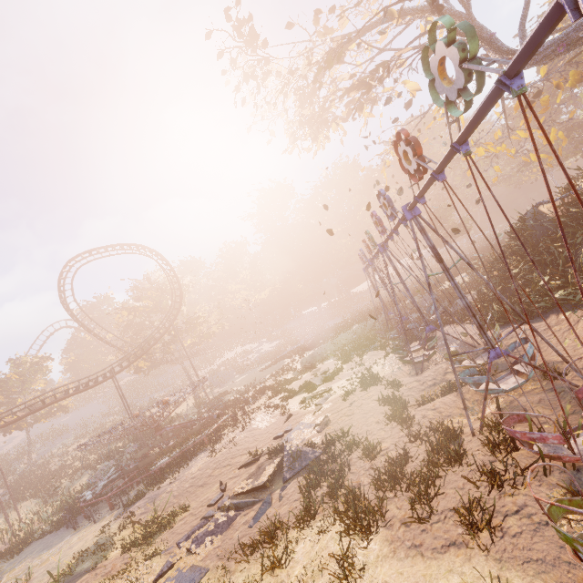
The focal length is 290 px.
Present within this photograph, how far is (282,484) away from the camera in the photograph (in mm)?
10320

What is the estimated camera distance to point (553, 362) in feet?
30.3

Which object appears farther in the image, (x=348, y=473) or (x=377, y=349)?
(x=377, y=349)

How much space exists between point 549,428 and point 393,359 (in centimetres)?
1144

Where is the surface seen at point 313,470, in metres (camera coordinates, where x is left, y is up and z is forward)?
(-0.73, -5.87, 9.55)

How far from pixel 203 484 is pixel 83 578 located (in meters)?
4.95

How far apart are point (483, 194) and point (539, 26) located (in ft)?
279

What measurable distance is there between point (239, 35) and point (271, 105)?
16.3ft

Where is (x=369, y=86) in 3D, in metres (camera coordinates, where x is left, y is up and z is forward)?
(-4.47, 11.79, 16.73)

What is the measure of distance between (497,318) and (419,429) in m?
8.50

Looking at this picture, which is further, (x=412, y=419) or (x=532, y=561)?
(x=412, y=419)

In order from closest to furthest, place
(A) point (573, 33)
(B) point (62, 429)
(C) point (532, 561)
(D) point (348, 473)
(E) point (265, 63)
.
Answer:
(C) point (532, 561) → (D) point (348, 473) → (A) point (573, 33) → (E) point (265, 63) → (B) point (62, 429)

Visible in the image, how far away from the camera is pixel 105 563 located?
11.0 metres

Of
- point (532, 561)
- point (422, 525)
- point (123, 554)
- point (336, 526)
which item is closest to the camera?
point (532, 561)

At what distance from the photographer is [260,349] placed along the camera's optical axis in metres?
63.7

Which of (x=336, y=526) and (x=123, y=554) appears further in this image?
(x=123, y=554)

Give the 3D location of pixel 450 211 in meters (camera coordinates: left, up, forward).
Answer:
(-23.72, 11.89, 43.50)

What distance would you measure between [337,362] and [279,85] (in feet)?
70.9

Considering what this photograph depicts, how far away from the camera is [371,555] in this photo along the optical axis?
5.86 m

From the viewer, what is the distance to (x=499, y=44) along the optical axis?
53.2 feet

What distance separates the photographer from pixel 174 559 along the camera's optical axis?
9.12m

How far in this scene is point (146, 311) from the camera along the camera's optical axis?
1692 inches

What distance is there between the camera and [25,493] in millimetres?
32938
